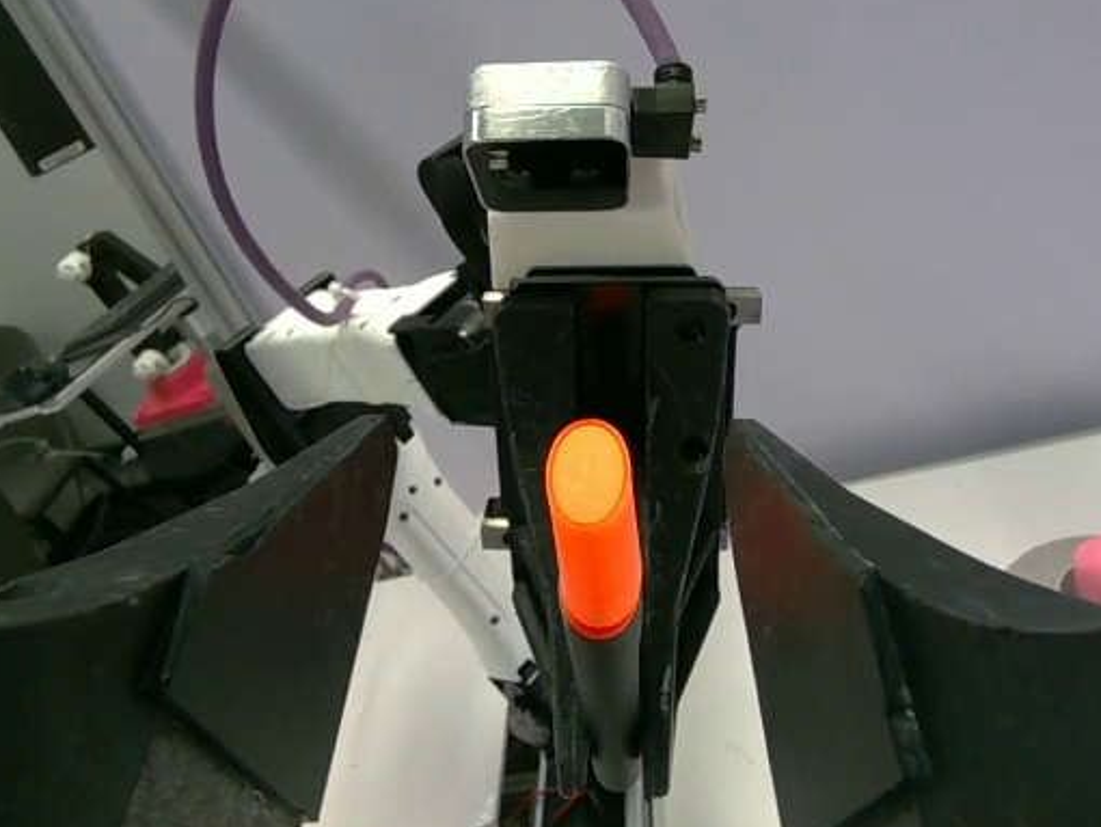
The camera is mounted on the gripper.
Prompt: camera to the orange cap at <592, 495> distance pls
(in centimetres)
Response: 15.2

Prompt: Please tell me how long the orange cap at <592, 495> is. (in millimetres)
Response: 45

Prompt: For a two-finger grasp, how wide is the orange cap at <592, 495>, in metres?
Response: 0.015

